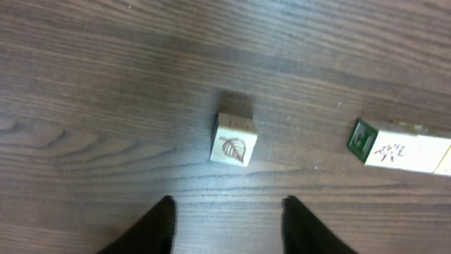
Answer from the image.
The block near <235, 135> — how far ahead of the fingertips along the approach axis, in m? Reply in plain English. The remaining forward travel before the fingers are even with the block near <235, 135> is 0.076m.
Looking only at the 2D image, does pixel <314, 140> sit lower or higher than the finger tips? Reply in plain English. In the 2D image, pixel <314, 140> appears higher than the finger tips.
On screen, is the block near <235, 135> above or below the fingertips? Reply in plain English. In the picture, the block near <235, 135> is above the fingertips.
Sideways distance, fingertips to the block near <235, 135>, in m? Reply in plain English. To be in line with the block near <235, 135>, the fingertips should slide 0.007m to the right.
